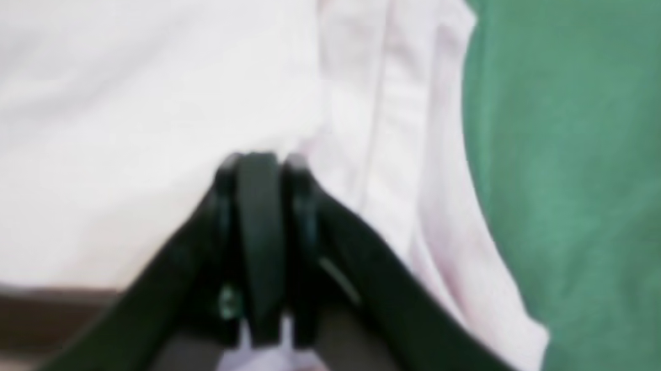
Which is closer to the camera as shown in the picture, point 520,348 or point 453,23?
point 520,348

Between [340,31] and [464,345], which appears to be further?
[340,31]

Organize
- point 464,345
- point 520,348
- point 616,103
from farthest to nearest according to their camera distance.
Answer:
point 616,103 → point 520,348 → point 464,345

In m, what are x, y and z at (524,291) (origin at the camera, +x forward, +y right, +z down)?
(0.172, 0.069, 0.039)

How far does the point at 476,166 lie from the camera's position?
0.607ft

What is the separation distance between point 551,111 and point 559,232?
0.157 ft

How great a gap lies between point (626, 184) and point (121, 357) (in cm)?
18.9

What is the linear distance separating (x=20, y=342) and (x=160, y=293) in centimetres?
11.9

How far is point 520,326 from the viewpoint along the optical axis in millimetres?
167

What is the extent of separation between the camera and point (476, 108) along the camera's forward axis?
19.1cm

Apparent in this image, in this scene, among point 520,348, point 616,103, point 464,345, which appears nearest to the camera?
point 464,345

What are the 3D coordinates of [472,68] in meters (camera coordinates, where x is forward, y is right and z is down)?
(0.196, 0.056, -0.046)

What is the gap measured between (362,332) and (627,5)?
0.20 meters

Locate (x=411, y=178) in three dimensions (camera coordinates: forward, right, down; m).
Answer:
(0.177, 0.029, -0.002)

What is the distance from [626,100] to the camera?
0.640 feet

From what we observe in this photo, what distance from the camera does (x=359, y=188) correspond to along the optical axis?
171 mm

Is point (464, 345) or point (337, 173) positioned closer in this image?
point (464, 345)

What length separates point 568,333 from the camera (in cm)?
16.9

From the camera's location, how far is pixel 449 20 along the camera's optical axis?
0.20 metres

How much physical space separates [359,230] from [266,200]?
20mm

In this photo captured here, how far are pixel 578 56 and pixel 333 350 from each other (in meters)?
0.17

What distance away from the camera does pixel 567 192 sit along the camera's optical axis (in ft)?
0.60

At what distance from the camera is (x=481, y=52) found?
19.8 cm
